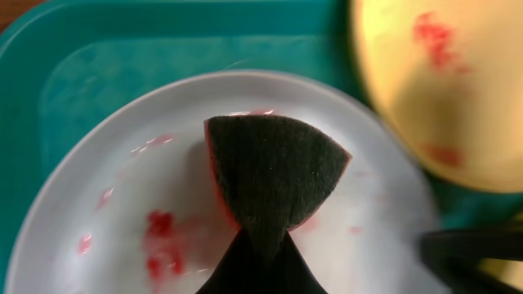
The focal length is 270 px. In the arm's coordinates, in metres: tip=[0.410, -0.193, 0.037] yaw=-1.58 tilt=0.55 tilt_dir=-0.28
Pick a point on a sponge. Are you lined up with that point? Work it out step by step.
Sponge: pixel (273, 171)
Spot straight below the gripper: (259, 241)
Gap right in the picture ≈ 0.002 m
Gap up in the picture ≈ 0.025 m
Picture right, in the arm's axes = (cos(yaw), sin(yaw)) = (cos(-1.58), sin(-1.58)) = (-0.009, -1.000)
Picture up, in the arm's axes = (-sin(yaw), cos(yaw)) = (1.000, -0.009)
Move = gap right · picture right + gap up · picture up = 0.002 · (-0.009, -1.000) + 0.025 · (1.000, -0.009) = (0.025, -0.002) m
Goal = tip + move = (0.410, -0.193) + (0.025, -0.002) = (0.435, -0.195) m
Length of the move = √(0.025² + (-0.002)²) = 0.025 m
Lined up (within 0.02 m)? 0.025 ≥ 0.02, so no
